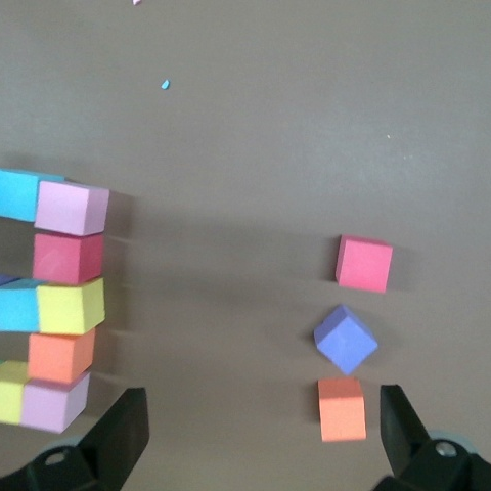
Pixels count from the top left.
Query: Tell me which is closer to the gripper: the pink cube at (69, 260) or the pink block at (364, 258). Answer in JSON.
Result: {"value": "pink block"}
